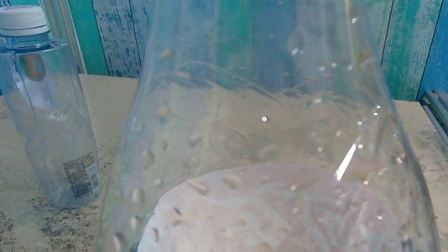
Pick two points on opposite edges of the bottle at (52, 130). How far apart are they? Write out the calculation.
True span ~ 18.2 cm
Edges: (17, 6), (75, 206)
Span in the image = sqrt((75 - 17)**2 + (206 - 6)**2) = 208 px
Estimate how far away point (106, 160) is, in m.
0.394
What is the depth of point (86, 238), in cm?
28.9
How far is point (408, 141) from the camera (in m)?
0.453
